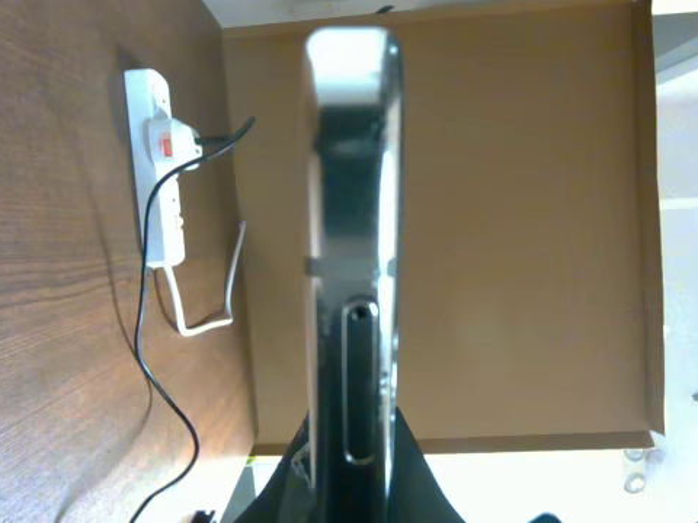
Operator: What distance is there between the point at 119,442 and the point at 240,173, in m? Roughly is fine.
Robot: About 0.57 m.
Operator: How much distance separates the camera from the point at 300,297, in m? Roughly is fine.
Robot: About 0.89 m.
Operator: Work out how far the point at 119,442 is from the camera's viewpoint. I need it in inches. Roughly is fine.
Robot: About 17 in.
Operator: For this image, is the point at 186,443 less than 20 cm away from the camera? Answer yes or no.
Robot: No.
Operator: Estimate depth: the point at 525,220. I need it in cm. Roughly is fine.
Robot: About 85 cm.
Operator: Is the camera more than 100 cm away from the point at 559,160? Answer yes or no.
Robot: No.
